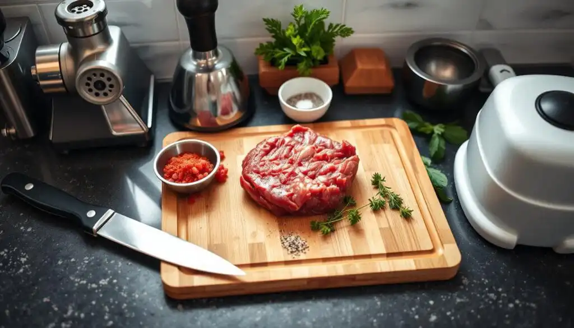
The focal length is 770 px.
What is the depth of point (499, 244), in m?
0.990
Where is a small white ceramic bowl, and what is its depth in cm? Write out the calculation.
Location: (304, 88)
Opposite edges: (279, 98), (332, 98)
Apparent size = 332 - 279 = 53 px
Actual size ~ 7.9 cm
Distance = focal length * actual size / apparent size = 770 * 7.9 / 53 = 114.8 cm
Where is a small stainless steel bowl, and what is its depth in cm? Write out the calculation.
Location: (441, 73)
Opposite edges: (403, 76), (484, 68)
Apparent size = sqrt((484 - 403)**2 + (76 - 68)**2) = 81 px
Actual size ~ 12.1 cm
Distance = focal length * actual size / apparent size = 770 * 12.1 / 81 = 115.0 cm
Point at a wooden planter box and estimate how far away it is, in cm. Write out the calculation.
Location: (291, 72)
Opposite edges: (259, 77), (338, 71)
Apparent size = sqrt((338 - 259)**2 + (77 - 71)**2) = 79 px
Actual size ~ 11.9 cm
Distance = focal length * actual size / apparent size = 770 * 11.9 / 79 = 116.0 cm
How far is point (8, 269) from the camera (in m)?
0.970
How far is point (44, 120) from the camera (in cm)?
113.3
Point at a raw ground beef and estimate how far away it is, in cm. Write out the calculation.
Location: (300, 172)
Opposite edges: (240, 178), (357, 167)
Apparent size = sqrt((357 - 240)**2 + (178 - 167)**2) = 118 px
Actual size ~ 15.6 cm
Distance = focal length * actual size / apparent size = 770 * 15.6 / 118 = 101.8 cm
